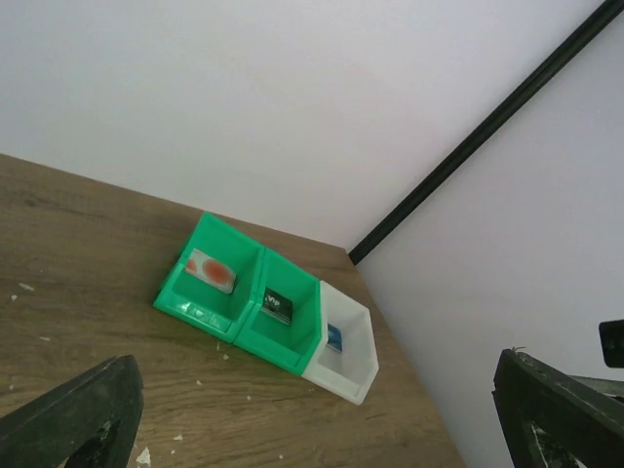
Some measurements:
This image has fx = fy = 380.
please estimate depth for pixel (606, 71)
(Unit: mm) 761
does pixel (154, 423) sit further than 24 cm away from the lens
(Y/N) Y
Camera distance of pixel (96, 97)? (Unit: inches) 21.4
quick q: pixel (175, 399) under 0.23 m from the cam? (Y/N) N
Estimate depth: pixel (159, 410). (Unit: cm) 43.6
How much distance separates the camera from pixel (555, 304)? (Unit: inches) 29.1
